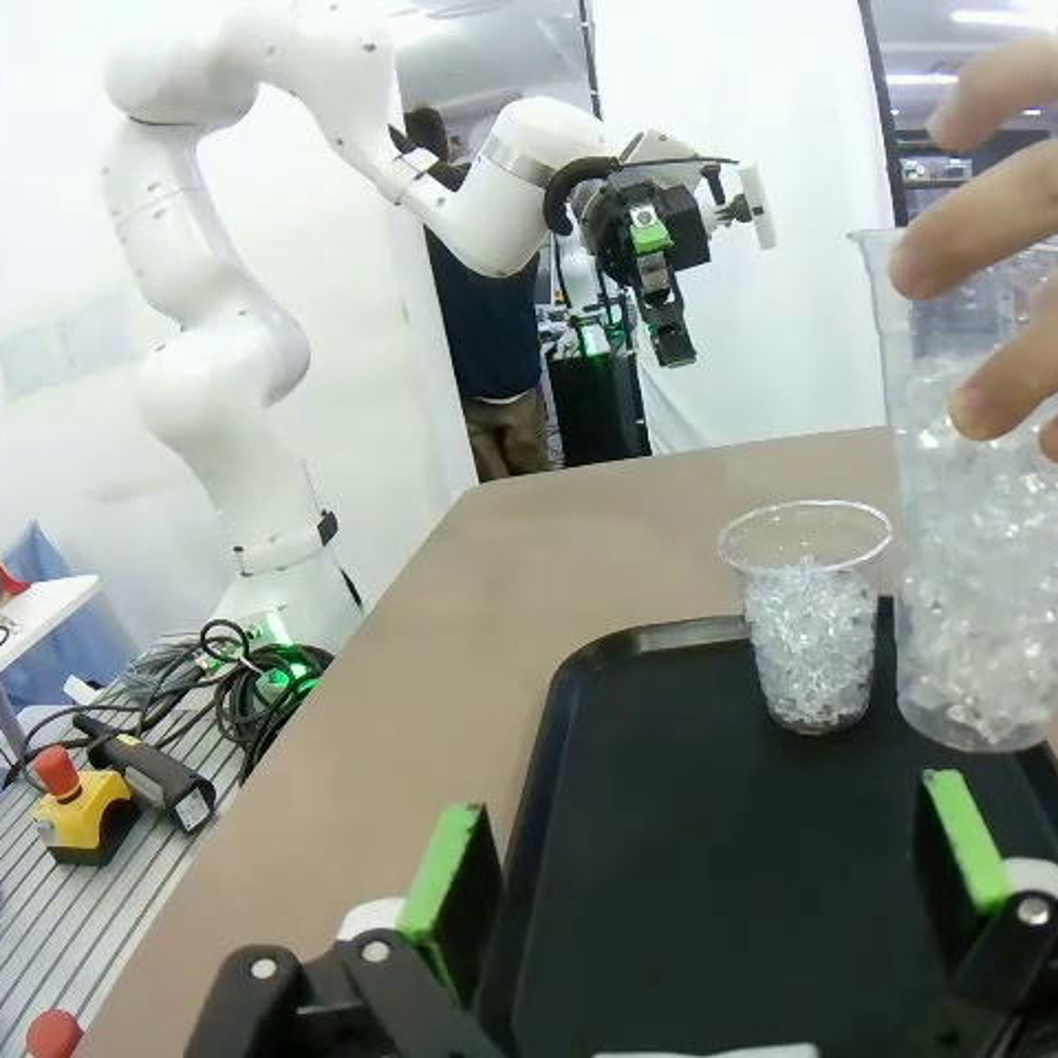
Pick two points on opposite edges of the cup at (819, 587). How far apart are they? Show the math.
True size ≈ 12.4 cm
Edges: (793, 502), (860, 717)
Apparent size = sqrt((860 - 793)^2 + (717 - 502)^2) = 225 px
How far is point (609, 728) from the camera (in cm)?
45.7
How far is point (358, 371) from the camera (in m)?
1.743
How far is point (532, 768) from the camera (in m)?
0.408
